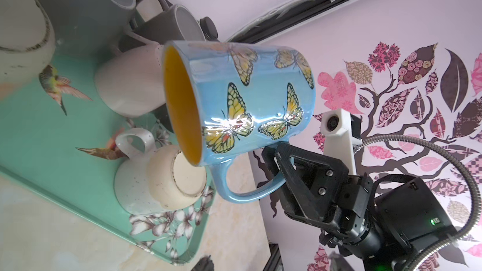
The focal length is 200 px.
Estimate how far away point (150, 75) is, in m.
0.257
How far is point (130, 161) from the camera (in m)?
0.277
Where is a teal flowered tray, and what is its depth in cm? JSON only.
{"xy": [40, 144], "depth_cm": 21.2}
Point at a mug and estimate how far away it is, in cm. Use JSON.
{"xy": [240, 92], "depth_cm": 13.7}
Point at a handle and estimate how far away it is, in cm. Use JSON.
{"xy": [128, 150], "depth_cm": 28.6}
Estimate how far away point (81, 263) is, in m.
0.227
